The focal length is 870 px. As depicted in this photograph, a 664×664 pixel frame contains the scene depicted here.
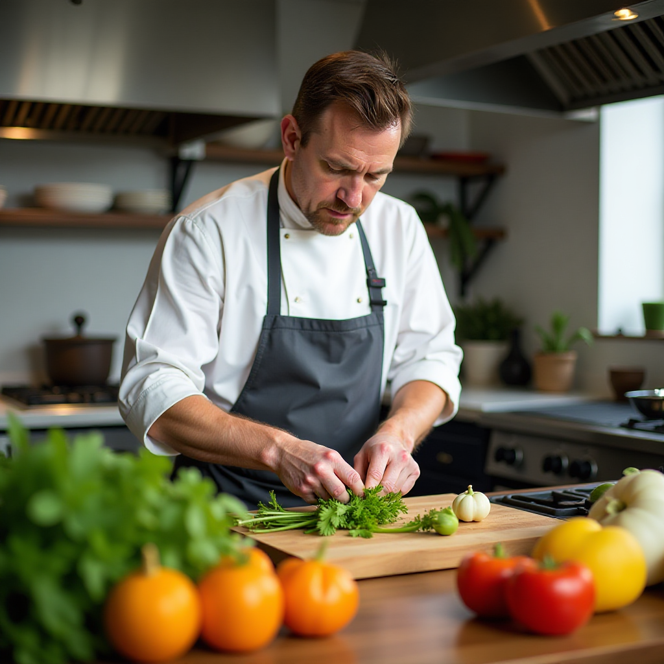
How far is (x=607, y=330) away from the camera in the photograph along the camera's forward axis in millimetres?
3469

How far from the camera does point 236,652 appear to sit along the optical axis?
0.91 metres

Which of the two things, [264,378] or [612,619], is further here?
[264,378]

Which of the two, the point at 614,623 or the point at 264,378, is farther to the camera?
the point at 264,378

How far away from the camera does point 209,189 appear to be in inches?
147

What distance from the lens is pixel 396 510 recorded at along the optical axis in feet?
4.67

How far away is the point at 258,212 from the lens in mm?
1998

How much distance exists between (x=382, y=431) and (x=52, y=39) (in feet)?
5.76

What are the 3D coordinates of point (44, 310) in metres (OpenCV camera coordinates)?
(-1.16, -0.08, 3.49)

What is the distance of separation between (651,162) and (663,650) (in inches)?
112

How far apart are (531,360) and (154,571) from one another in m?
3.20

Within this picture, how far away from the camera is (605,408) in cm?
304

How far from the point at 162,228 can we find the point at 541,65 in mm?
1642

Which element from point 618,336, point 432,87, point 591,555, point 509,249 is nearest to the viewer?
point 591,555

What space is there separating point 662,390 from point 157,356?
1.63m

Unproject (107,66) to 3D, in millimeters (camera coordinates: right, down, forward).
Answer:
(-722, -855, 2787)

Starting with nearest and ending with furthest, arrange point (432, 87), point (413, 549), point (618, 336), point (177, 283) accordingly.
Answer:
1. point (413, 549)
2. point (177, 283)
3. point (432, 87)
4. point (618, 336)

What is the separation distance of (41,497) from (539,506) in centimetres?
103

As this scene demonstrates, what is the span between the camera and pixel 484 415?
3008mm

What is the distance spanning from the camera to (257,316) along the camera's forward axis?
1938 mm

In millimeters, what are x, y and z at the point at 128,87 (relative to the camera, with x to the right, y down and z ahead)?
(-663, -796, 2812)

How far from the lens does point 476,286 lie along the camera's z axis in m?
4.17

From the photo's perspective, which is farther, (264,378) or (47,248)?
(47,248)
